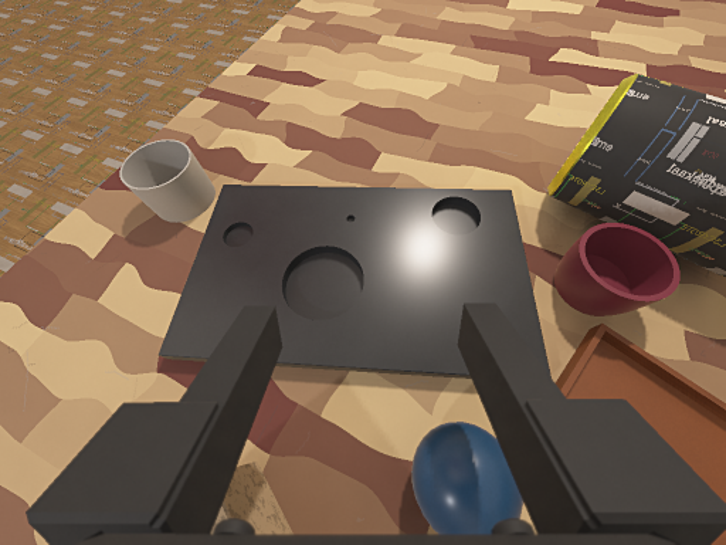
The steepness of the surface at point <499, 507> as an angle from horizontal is 24°.
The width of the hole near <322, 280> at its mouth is 5.0 cm.
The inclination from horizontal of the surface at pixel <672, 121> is 25°.
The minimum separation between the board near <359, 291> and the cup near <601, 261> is 1.7 cm.
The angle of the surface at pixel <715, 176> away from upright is 41°.
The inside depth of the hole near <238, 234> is 0.4 cm.
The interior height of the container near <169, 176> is 2.8 cm.
